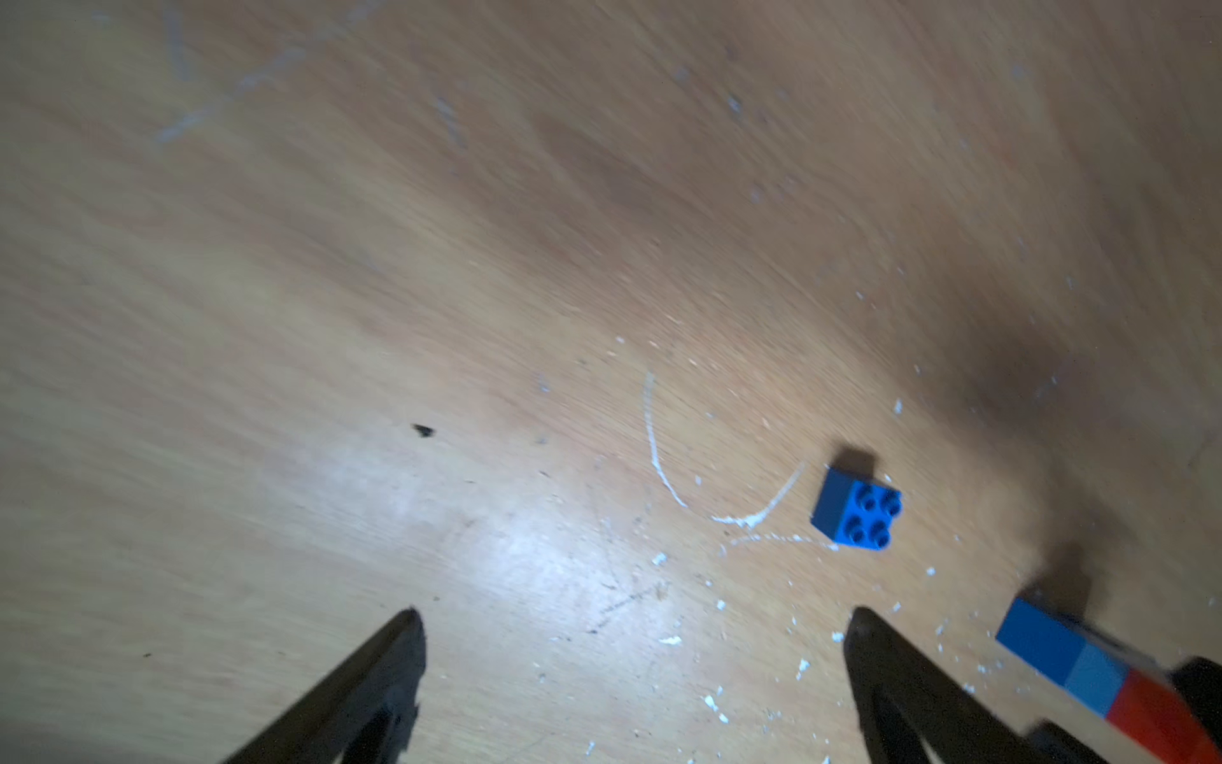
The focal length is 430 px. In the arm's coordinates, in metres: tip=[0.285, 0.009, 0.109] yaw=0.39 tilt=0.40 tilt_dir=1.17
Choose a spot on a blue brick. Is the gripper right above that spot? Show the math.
Blue brick: at (859, 507)
Where the gripper would land: (557, 461)
Offset right in the image ~ 0.148 m
Offset up in the image ~ -0.032 m
Image right, in the arm's axes = (cos(yaw), sin(yaw)) = (cos(0.39), sin(0.39)) = (0.925, 0.380)
Image up, in the arm's axes = (-sin(yaw), cos(yaw)) = (-0.380, 0.925)
Move = offset right * image right + offset up * image up = 0.148 * (0.925, 0.380) + (-0.032) * (-0.380, 0.925) = (0.149, 0.027) m
Goal = tip + move = (0.285, 0.009) + (0.149, 0.027) = (0.434, 0.036) m
Distance to move = sqrt(0.149**2 + 0.027**2) = 0.151 m
Lined up (within 0.02 m)? 0.151 >= 0.02, so no
